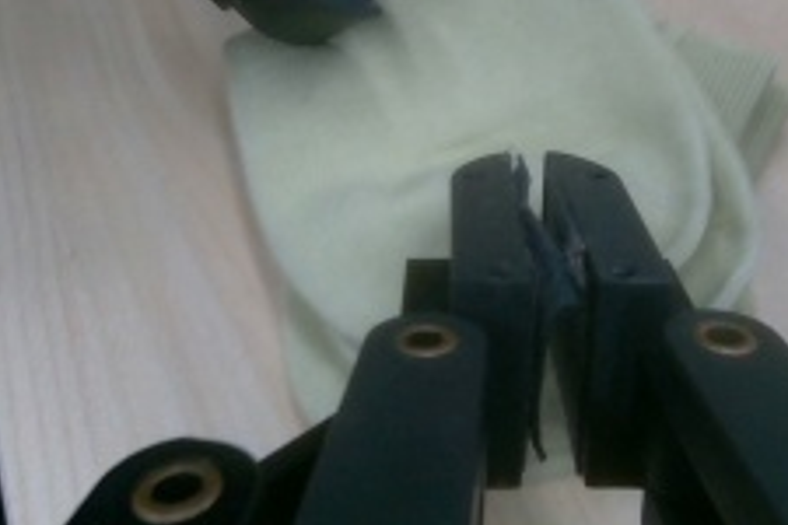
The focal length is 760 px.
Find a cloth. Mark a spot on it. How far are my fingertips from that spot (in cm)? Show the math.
Where the fingertips would meet: pixel (517, 208), depth ≈ 11.2 cm
Cloth: pixel (488, 89), depth ≈ 14.6 cm
Forward = object depth − fingertip depth = 14.6 − 11.2 = 3.4 cm
Right of the fingertips ≈ -0.3 cm
Down from the fingertips ≈ -2.1 cm
Total distance = √(forward² + right² + down²) = √(3.4² + (-0.3)² + (-2.1)²) = 4.0 cm
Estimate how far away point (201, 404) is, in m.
0.134
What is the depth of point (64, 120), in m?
0.166
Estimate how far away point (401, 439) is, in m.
0.054
